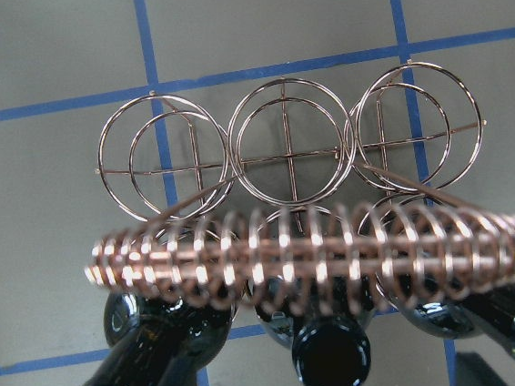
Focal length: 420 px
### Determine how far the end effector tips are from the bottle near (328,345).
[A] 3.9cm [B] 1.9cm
B

